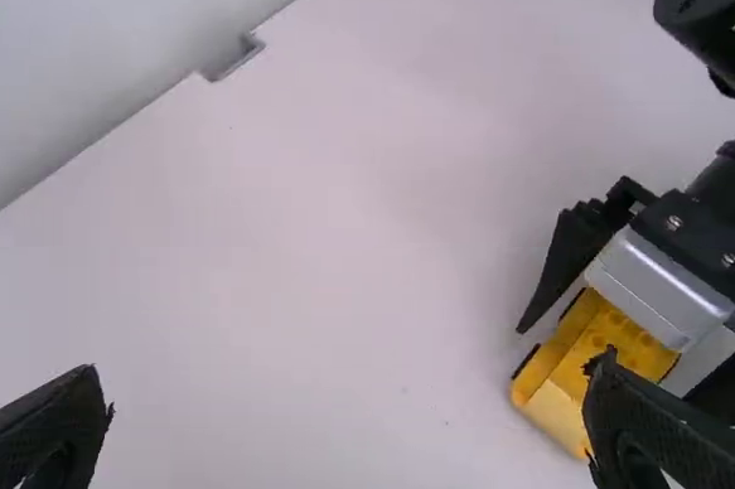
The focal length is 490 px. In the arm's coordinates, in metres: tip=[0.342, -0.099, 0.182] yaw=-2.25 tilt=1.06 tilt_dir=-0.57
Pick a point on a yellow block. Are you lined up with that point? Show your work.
Yellow block: pixel (549, 390)
Where the gripper would land if it went straight down: (414, 487)
Offset right in the image ~ 0.076 m
Offset up in the image ~ 0.042 m
Image right, in the arm's axes = (cos(yaw), sin(yaw)) = (cos(-2.25), sin(-2.25)) = (-0.628, -0.778)
Image up, in the arm's axes = (-sin(yaw), cos(yaw)) = (0.778, -0.628)
Move = offset right * image right + offset up * image up = 0.076 * (-0.628, -0.778) + 0.042 * (0.778, -0.628) = (-0.015, -0.086) m
Target = tip + move = (0.342, -0.099) + (-0.015, -0.086) = (0.327, -0.185) m
Length of the move = sqrt((-0.015)**2 + (-0.086)**2) = 0.087 m
Lined up (within 0.02 m)? 0.087 >= 0.02, so no
